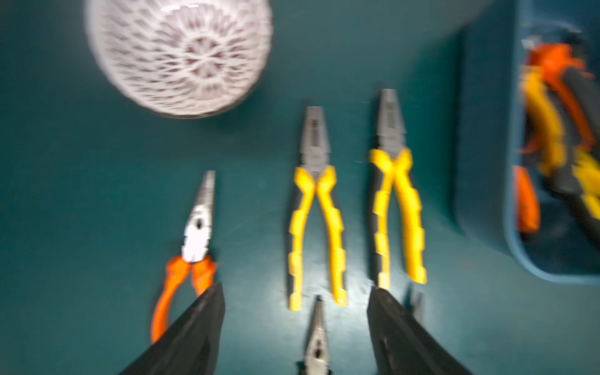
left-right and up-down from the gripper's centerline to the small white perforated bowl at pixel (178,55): Left: 3.9 inches, then up: 3.8 inches
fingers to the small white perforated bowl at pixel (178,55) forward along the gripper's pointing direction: 5.4 inches
